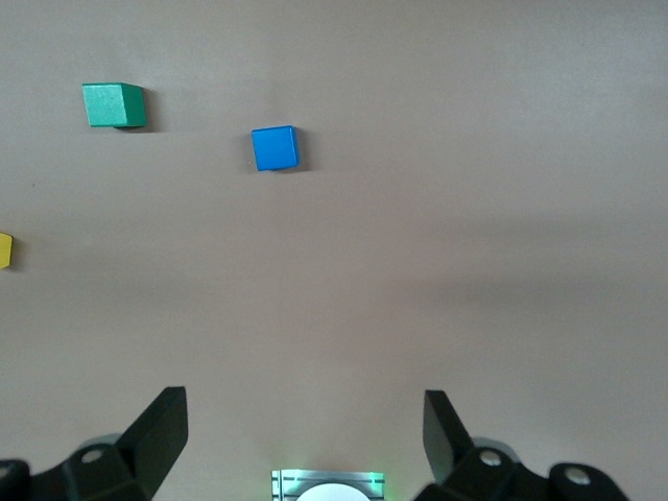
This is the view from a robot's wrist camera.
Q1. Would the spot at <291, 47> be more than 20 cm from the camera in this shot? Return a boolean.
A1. true

